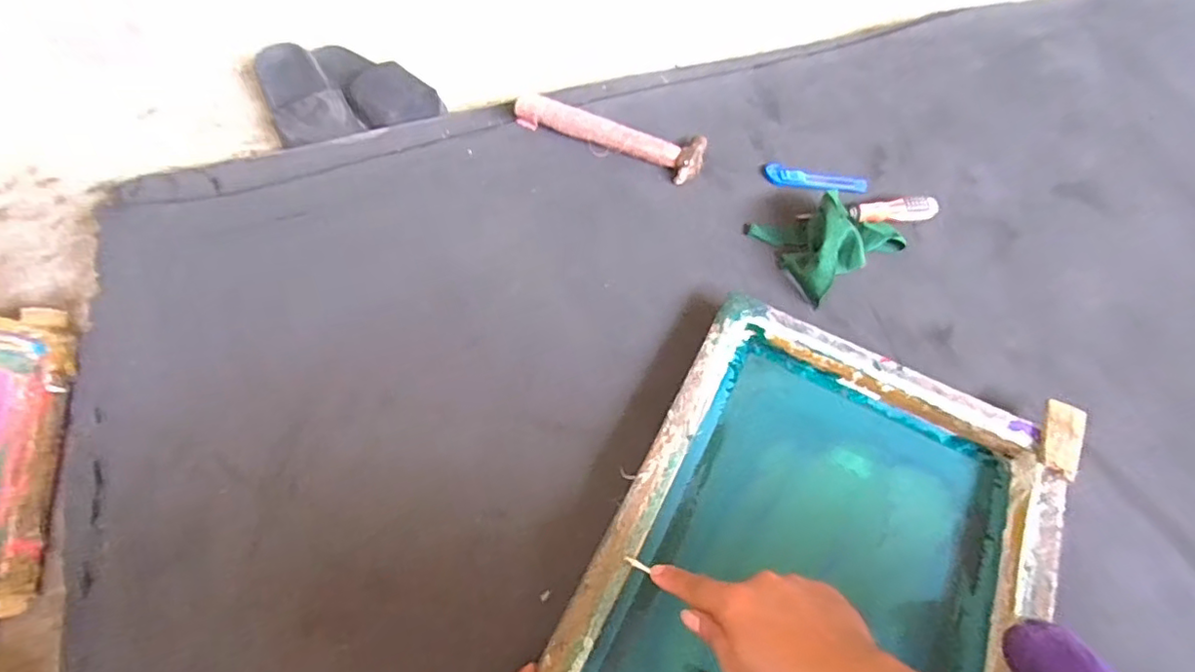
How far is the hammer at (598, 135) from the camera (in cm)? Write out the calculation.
Edge pixels: (512, 111), (703, 161)
Physical size across the line of sight ≈ 27.0 cm
Apparent size = √((703 − 512)² + (161 − 111)²) = 197 px
Focal length ≈ 600 px
Depth = focal length × physical size ÷ apparent size = 600 × 27.0 ÷ 197 = 82.2 cm
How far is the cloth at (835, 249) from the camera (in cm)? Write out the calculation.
Edge pixels: (799, 288), (893, 225)
Physical size across the line of sight ≈ 14.0 cm
Apparent size = √((893 − 799)² + (288 − 225)²) = 113 px
Depth = focal length × physical size ÷ apparent size = 600 × 14.0 ÷ 113 = 74.3 cm
